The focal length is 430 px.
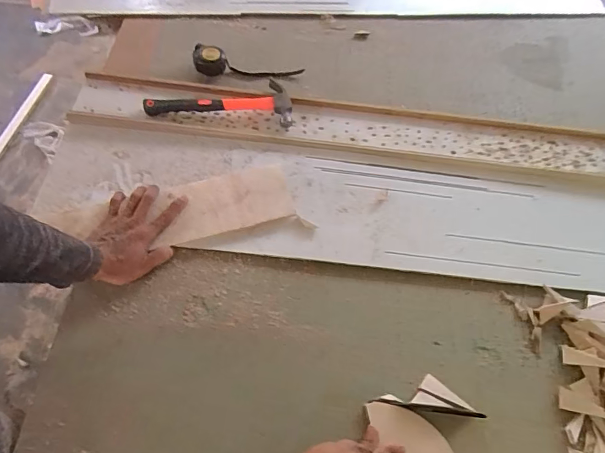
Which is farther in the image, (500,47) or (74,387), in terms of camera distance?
(500,47)

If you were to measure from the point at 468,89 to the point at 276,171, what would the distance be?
1.545ft

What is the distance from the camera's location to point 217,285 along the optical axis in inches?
24.97

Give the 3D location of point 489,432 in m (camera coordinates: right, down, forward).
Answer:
(0.248, 0.275, 0.568)

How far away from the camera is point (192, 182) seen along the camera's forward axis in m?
0.699

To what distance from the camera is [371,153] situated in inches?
30.50

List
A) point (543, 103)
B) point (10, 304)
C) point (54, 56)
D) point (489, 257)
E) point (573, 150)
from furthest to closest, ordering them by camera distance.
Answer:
point (54, 56) > point (10, 304) > point (543, 103) > point (573, 150) > point (489, 257)

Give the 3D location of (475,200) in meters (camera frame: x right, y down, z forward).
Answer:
(0.294, -0.043, 0.743)

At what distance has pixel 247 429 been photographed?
0.531 meters

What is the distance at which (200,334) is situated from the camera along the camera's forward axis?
23.15 inches

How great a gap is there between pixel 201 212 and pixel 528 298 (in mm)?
526

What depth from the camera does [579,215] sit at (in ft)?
2.439

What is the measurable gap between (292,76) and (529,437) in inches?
28.89

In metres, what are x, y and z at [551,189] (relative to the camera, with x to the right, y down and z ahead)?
(0.435, -0.064, 0.766)

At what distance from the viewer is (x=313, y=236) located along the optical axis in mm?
678

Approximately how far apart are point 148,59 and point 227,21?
200 mm

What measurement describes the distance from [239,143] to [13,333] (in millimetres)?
1063

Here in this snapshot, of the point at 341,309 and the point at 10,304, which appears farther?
the point at 10,304

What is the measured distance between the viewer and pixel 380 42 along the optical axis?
940 mm

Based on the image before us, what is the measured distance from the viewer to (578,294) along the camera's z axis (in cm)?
67.0

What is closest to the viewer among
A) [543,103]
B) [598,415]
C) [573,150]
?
[598,415]

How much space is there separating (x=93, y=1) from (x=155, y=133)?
45.3cm

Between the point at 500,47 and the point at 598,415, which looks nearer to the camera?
the point at 598,415
